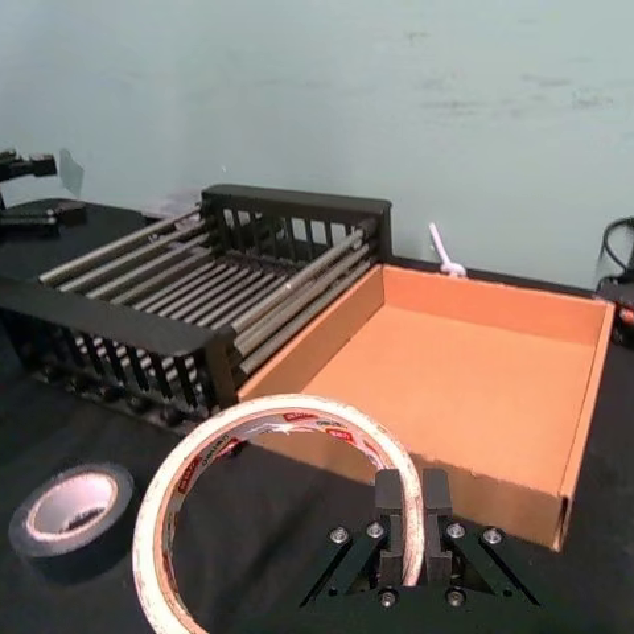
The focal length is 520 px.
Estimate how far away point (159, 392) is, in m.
0.355
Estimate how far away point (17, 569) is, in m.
0.268
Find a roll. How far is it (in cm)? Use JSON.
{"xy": [44, 528], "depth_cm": 27.0}
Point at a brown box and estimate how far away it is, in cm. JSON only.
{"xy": [478, 373], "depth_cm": 38.8}
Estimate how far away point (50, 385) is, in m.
0.403
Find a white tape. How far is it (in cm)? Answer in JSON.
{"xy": [285, 412], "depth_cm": 19.8}
